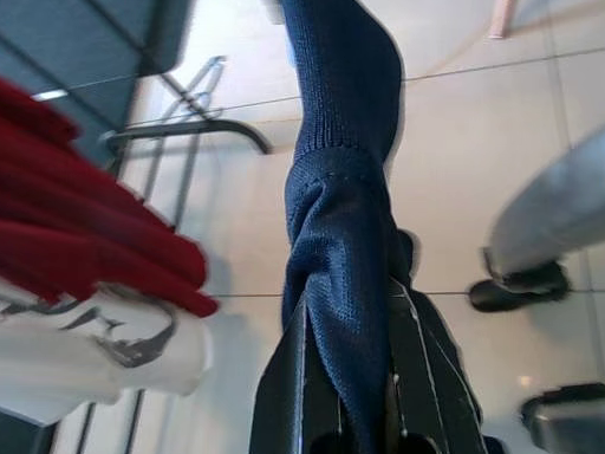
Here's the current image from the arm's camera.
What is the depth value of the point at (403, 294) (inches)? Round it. It's roughly 3 inches from the lens.
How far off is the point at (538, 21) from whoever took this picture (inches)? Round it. Close to 43 inches.
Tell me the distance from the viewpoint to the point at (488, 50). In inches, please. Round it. About 44 inches from the camera.
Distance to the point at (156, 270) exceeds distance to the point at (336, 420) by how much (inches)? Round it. I'd say 27 inches.
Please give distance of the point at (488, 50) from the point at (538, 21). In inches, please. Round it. Around 5 inches.
